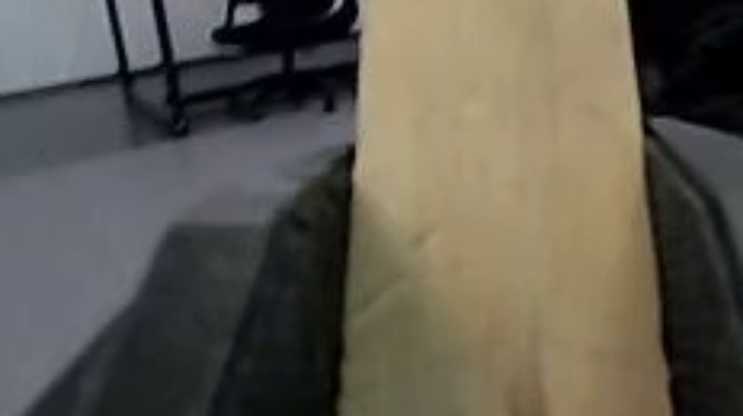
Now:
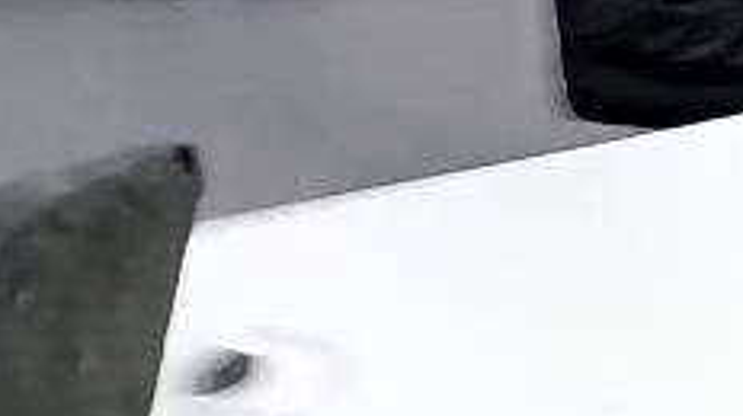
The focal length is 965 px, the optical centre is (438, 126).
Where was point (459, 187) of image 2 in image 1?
hidden
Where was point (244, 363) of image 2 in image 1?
out of view
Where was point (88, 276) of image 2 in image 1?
on the gripper
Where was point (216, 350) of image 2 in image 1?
out of view
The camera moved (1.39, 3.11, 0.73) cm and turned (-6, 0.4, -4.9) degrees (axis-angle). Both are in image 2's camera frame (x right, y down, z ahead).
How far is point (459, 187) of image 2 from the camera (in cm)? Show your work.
In image 1: hidden, so can't triangulate
Depth by eye: about 51.0 cm
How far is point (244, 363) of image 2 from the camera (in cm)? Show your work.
In image 1: out of view, so can't triangulate
Depth by eye: about 36.8 cm
